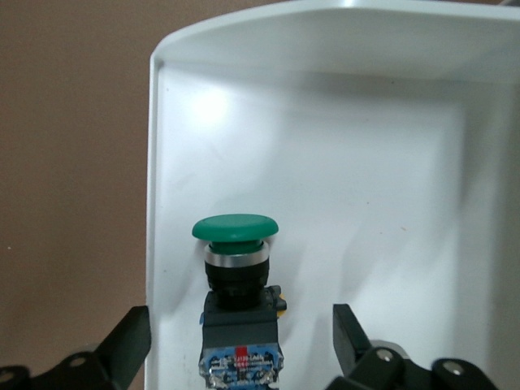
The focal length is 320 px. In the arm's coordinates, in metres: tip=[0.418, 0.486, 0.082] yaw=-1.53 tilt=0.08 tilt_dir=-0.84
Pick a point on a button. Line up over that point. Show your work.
Button: pixel (236, 284)
Spot straight below the gripper: (241, 310)
Offset right in the image ≈ -0.001 m
Offset up in the image ≈ 0.024 m
Image right, in the arm's axes = (cos(yaw), sin(yaw)) = (cos(-1.53), sin(-1.53)) = (0.041, -0.999)
Image up, in the arm's axes = (-sin(yaw), cos(yaw)) = (0.999, 0.041)
Move = offset right · image right + offset up · image up = -0.001 · (0.041, -0.999) + 0.024 · (0.999, 0.041) = (0.024, 0.002) m
New position = tip + move = (0.418, 0.486) + (0.024, 0.002) = (0.442, 0.488) m
Distance to move = √(0.024² + 0.002²) = 0.024 m
Lined up already (within 0.02 m)? 0.024 ≥ 0.02, so no
